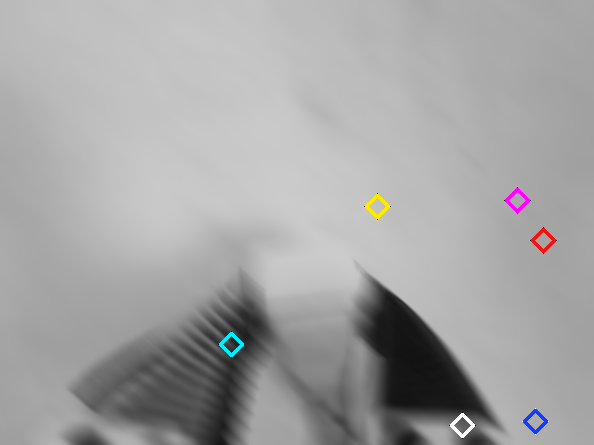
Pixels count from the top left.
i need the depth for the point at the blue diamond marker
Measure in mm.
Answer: Approximately 187 millimetres
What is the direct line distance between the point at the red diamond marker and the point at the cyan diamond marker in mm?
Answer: Approximately 124 millimetres
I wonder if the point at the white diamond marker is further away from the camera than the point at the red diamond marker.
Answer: No
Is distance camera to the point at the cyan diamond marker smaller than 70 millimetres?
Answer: No
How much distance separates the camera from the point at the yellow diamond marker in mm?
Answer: Approximately 155 millimetres
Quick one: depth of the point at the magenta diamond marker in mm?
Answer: Approximately 152 millimetres
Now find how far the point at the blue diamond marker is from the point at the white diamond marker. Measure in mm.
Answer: Approximately 143 millimetres
